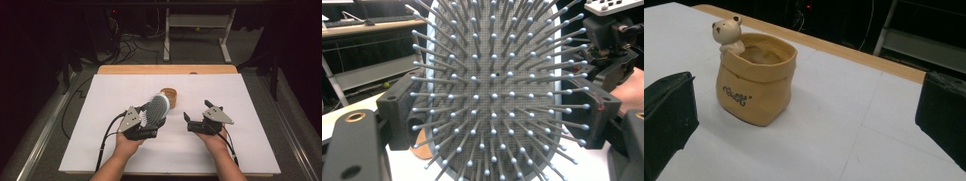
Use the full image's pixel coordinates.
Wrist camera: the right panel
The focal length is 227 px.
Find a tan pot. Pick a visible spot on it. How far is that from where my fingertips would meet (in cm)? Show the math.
Where the fingertips would meet: at (804, 87), depth ≈ 11.2 cm
Tan pot: at (755, 78), depth ≈ 21.0 cm
Forward = object depth - fingertip depth = 21.0 - 11.2 = 9.8 cm
Right of the fingertips ≈ -3.8 cm
Down from the fingertips ≈ -0.2 cm
Total distance = √(forward² + right² + down²) = √(9.8² + (-3.8)² + (-0.2)²) = 10.5 cm
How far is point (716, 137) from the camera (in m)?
0.224
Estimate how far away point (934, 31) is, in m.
1.532
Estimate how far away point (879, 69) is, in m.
0.426
